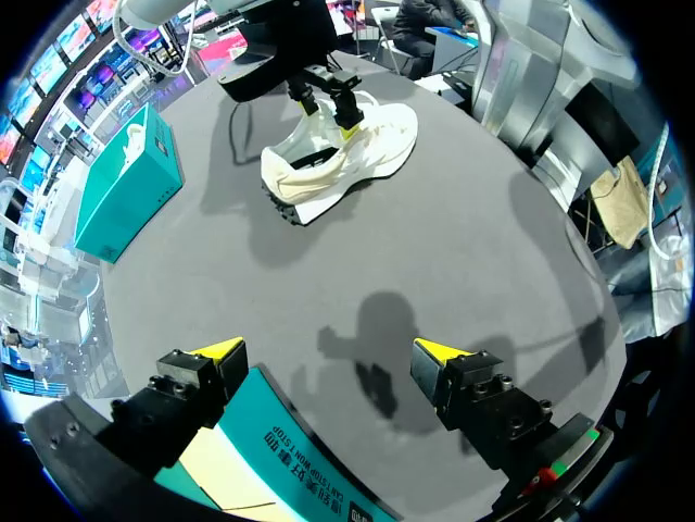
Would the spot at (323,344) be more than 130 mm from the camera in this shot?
Yes.

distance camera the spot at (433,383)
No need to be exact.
About 81 mm.

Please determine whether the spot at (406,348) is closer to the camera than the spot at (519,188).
Yes.

